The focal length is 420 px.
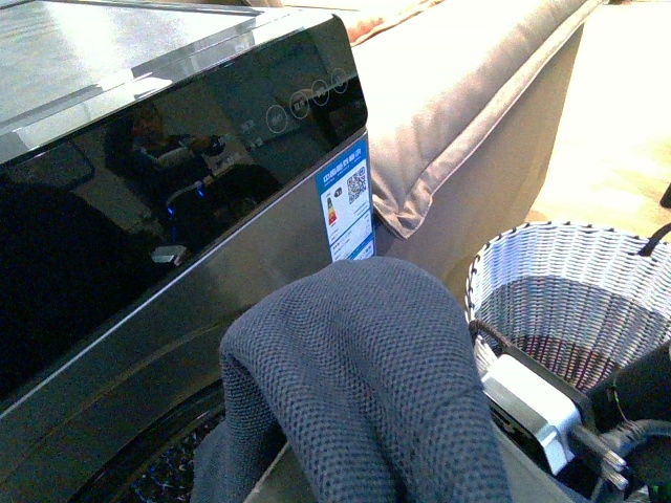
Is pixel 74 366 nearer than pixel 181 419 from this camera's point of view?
No

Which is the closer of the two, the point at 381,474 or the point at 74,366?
the point at 381,474

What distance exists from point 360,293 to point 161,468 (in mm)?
48

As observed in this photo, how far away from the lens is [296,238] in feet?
1.064

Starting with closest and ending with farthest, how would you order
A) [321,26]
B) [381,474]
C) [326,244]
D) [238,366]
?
[381,474], [238,366], [321,26], [326,244]

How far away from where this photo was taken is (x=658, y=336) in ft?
2.615

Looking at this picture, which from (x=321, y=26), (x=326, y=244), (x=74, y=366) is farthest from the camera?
(x=326, y=244)

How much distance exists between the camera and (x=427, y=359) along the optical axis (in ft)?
0.212

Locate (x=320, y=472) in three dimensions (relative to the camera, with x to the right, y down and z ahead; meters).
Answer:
(-0.002, 0.032, 0.062)

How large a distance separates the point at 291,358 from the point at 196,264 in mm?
196

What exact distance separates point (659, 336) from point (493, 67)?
0.603m

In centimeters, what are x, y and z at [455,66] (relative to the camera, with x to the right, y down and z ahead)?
(17.6, -28.0, 60.8)

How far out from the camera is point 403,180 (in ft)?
1.615

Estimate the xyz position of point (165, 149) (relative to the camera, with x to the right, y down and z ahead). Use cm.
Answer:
(-8.9, -5.7, 21.8)

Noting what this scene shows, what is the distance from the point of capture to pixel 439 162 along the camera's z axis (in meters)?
0.549

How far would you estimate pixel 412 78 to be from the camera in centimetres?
57.4

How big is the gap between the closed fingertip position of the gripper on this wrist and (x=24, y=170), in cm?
16.9

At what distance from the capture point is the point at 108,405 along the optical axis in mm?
68

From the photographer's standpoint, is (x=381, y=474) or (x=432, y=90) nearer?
(x=381, y=474)

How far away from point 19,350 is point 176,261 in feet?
0.276

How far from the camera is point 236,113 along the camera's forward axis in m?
0.247

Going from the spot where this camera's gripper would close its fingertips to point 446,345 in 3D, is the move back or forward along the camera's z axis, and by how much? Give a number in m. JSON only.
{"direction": "back", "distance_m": 0.035}

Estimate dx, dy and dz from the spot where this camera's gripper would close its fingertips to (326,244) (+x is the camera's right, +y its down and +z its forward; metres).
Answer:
(-0.018, -0.030, 0.261)

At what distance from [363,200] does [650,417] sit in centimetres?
32.9

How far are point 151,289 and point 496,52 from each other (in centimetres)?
66.3

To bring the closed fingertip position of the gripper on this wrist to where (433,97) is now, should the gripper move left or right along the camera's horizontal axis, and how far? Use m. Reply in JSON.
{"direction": "right", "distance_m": 0.120}

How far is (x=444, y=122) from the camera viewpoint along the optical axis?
559 millimetres
